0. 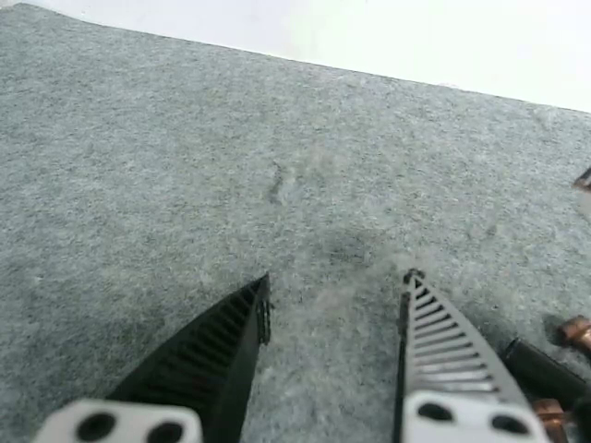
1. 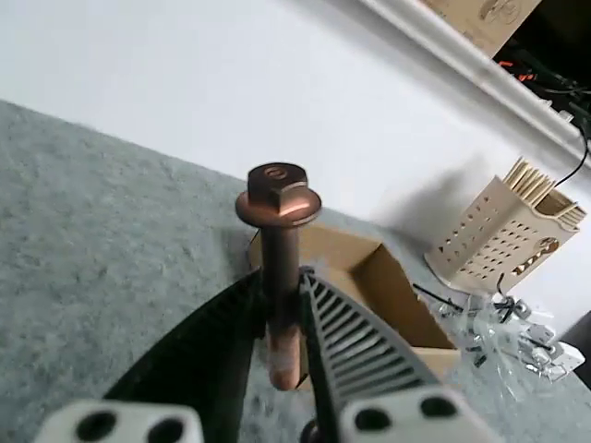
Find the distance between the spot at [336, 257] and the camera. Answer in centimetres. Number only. 45.1
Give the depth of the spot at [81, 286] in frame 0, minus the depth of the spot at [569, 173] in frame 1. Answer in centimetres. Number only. -47.7
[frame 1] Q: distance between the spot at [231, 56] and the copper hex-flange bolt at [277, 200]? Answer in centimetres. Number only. 37.7
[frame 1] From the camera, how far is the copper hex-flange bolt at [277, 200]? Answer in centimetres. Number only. 9.3
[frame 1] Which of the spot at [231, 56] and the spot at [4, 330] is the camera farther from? spot at [231, 56]
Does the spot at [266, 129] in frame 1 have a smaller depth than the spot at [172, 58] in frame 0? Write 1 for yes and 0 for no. 0
